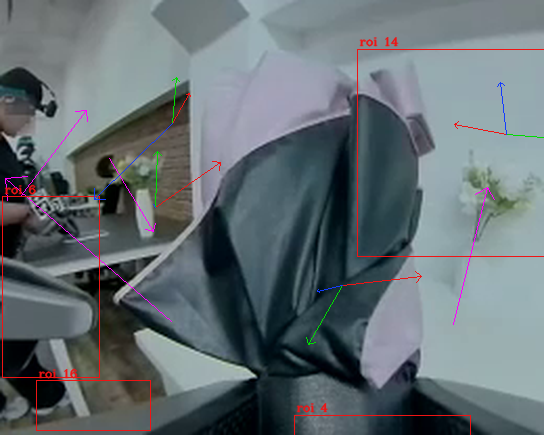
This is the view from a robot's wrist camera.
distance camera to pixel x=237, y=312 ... 88 millimetres
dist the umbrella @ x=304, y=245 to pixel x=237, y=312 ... 27 millimetres
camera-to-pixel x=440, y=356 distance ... 396 millimetres
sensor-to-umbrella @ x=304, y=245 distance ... 85 millimetres
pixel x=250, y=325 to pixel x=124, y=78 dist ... 2437 millimetres
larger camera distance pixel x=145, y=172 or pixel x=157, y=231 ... pixel x=157, y=231
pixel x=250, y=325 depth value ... 86 millimetres
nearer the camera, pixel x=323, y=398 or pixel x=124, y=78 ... pixel x=323, y=398
